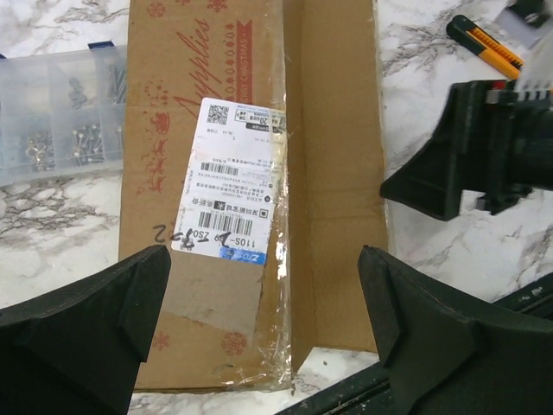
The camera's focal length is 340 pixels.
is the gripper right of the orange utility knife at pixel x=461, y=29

No

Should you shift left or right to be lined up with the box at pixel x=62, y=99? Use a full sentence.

With the gripper as reference, the box at pixel x=62, y=99 sits to the left.

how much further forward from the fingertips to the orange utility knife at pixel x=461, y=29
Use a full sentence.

Along where the gripper points, the separation between its tips and the orange utility knife at pixel x=461, y=29 is 37.4 cm.

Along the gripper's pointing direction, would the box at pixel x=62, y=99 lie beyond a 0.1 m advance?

Yes

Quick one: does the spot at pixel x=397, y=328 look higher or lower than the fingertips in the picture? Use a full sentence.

In the picture, the spot at pixel x=397, y=328 appears lower than the fingertips.

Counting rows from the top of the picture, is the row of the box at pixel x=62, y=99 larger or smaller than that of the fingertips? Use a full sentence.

The row number is smaller for the box at pixel x=62, y=99.

